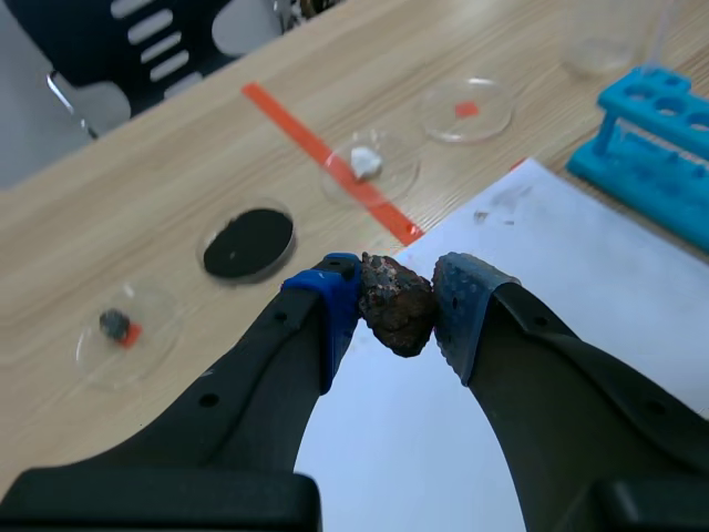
the mineral near (396, 318) or the white paper sheet near (575, 288) nearer to camera
Answer:
the mineral
Measure the width of the mineral near (396, 318) from the image. Answer in cm.
Answer:
around 2.4 cm
So how far is the mineral near (396, 318) from the white paper sheet near (575, 288) in cm?
Answer:
around 22.0 cm
